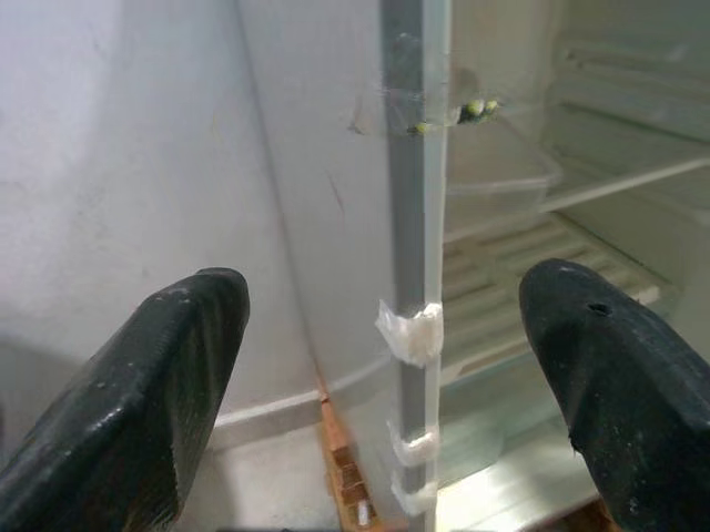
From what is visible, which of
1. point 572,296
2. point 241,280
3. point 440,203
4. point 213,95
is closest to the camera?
point 572,296

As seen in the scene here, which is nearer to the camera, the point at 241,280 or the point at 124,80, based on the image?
the point at 241,280

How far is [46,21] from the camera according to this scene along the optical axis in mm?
499

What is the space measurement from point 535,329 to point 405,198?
0.136 meters

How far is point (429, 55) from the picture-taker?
7.14 inches

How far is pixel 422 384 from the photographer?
0.306 meters

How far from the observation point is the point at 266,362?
2.844 ft

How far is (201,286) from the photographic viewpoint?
3.21 inches

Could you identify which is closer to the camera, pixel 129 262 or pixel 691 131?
pixel 691 131

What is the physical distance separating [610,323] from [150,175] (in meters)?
0.655

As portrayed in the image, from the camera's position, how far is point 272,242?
2.386ft

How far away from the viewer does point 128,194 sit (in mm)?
626

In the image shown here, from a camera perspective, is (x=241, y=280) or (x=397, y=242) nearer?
(x=241, y=280)

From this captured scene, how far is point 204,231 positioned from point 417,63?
0.567 metres

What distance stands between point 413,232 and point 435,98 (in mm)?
68

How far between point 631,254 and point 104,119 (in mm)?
696

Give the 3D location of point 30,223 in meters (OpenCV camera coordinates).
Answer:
(-0.451, -0.059, 0.610)

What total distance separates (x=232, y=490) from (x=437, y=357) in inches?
29.46

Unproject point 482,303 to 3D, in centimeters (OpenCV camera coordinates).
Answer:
(13.9, 4.2, 52.2)

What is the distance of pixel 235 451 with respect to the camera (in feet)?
3.055

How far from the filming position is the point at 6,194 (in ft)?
1.912

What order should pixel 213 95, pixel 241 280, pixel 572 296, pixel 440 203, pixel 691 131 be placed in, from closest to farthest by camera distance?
1. pixel 572 296
2. pixel 241 280
3. pixel 440 203
4. pixel 691 131
5. pixel 213 95

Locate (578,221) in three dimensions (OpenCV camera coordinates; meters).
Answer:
(0.314, -0.066, 0.654)
